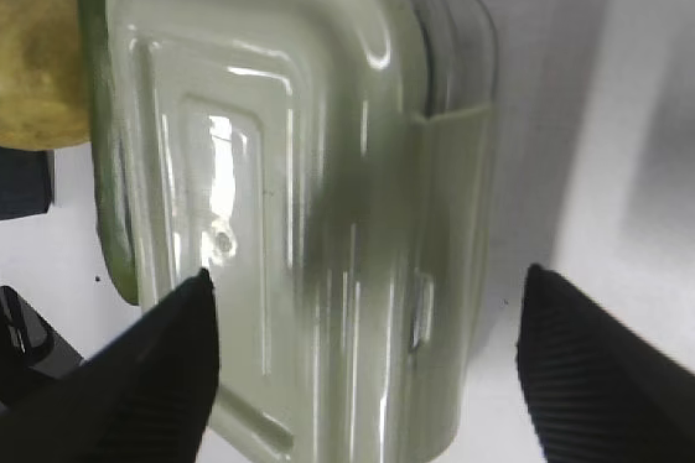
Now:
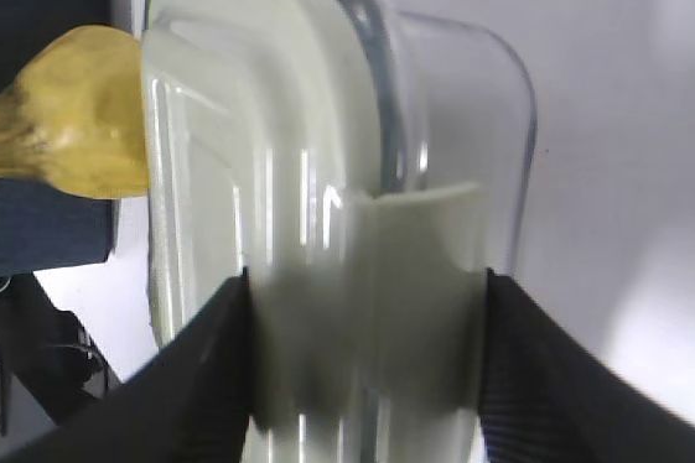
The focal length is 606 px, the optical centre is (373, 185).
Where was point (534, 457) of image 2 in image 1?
on the gripper
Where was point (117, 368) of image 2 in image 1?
[67, 326]
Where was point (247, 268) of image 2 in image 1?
moved
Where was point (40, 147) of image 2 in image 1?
out of view
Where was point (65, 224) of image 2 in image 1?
out of view
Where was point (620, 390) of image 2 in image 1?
on the gripper
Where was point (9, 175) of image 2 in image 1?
out of view
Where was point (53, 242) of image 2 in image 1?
out of view
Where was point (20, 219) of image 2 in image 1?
out of view
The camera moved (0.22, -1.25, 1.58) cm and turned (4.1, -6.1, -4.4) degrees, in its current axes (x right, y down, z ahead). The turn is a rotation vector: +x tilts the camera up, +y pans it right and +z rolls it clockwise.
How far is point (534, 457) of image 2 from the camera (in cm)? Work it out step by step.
Same point in image 1: it moves with the camera, so can't triangulate
Depth ≈ 8.2 cm
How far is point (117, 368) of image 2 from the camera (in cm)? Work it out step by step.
Same point in image 1: (67, 326)
Lens distortion: small
Corrected for the turn = (67, 326) rotated by (-4.1, 6.1, 4.4) degrees = (129, 344)
Shift in y = 344 - 368 = -24 px
Pixels from centre = 344 - 185 = 159 px
Depth = (focal length · move down - pixels from centre · move ahead) / shift = (606 · (-1.25) - 159 · 1.58) / (-24) = (-757.5 - 251.22) / (-24) = -1008.72 / (-24) = 42.0 cm
